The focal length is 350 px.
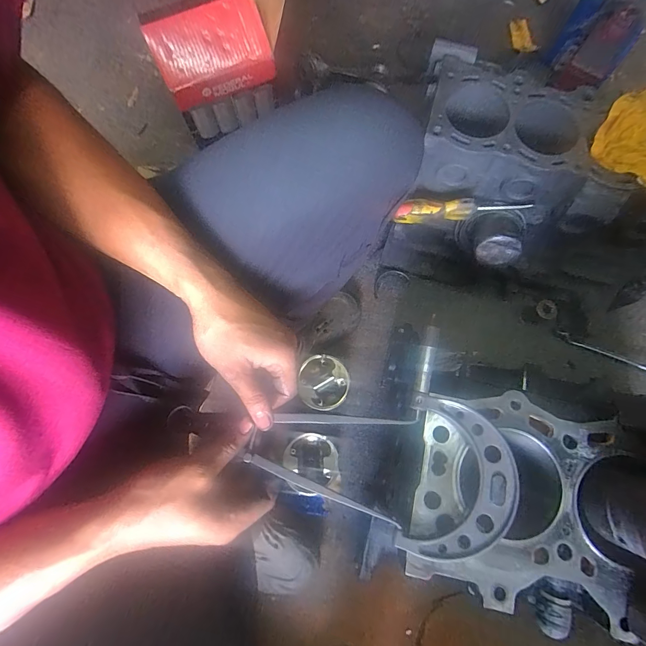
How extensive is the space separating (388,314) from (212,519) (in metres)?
0.496

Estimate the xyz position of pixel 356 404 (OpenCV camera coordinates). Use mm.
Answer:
(63, 151, 651)

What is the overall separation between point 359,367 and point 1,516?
1.691ft

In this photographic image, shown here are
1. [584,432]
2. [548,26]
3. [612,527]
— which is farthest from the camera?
[548,26]

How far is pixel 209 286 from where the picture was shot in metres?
0.284

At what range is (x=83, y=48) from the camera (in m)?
0.866

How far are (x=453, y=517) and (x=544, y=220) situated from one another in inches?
17.61

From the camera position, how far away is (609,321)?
649mm

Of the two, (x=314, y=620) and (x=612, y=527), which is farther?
(x=314, y=620)

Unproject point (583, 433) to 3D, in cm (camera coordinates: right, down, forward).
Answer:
(24.4, 10.4, 32.8)

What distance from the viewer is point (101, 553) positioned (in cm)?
25.4

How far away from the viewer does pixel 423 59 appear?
2.717 ft

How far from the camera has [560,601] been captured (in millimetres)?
324

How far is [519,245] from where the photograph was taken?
49.4 centimetres

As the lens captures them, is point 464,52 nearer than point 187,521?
No

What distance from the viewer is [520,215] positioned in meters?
0.521

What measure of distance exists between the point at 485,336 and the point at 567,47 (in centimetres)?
57.7

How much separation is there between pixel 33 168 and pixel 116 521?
26.2 cm

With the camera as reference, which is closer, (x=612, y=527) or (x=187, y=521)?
(x=187, y=521)

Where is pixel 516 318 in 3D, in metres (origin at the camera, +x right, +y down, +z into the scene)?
(0.373, -0.010, 0.676)

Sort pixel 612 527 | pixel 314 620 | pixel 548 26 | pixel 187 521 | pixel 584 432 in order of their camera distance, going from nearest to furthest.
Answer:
pixel 187 521 < pixel 612 527 < pixel 584 432 < pixel 314 620 < pixel 548 26

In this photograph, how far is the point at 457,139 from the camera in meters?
0.461

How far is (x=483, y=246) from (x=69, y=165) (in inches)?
19.25
